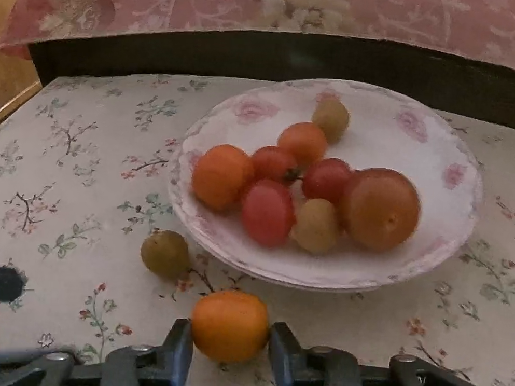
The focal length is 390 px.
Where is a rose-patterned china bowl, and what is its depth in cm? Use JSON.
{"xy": [393, 132], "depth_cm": 24.5}
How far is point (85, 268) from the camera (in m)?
0.22
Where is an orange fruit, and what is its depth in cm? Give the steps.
Position in the image: (229, 321)
Opposite edges: (227, 290), (232, 362)
Apparent span = sqrt((232 - 227)^2 + (362 - 290)^2) = 72 px
True span: about 2.7 cm
Depth = focal length * true span / apparent span = 390 * 2.7 / 72 = 14.6 cm
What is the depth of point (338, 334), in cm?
17.7
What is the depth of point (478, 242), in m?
0.20
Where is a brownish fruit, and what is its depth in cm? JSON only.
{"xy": [379, 205], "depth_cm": 17.3}
